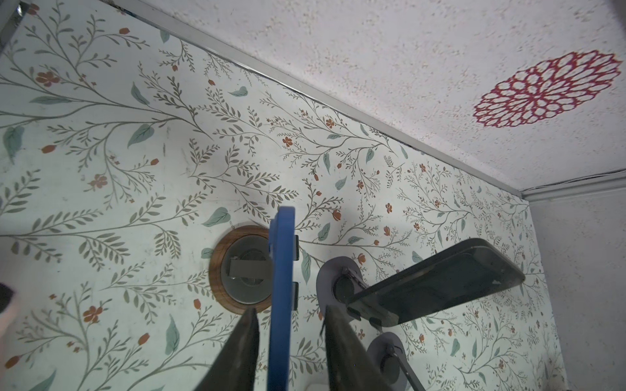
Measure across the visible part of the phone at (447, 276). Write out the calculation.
Actual size ≈ 15.0 cm
Edges: (347, 309), (506, 257)
Apparent size = √((506 - 347)² + (309 - 257)²) = 167 px
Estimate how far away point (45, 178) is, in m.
0.200
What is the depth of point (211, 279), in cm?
23.6
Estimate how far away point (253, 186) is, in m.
0.286
